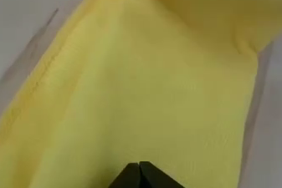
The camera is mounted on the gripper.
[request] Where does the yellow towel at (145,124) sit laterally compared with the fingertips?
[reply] 0.5 centimeters right
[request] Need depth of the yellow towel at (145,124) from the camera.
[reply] approximately 12.8 centimeters
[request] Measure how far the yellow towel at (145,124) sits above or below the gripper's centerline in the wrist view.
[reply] 1.3 centimeters up
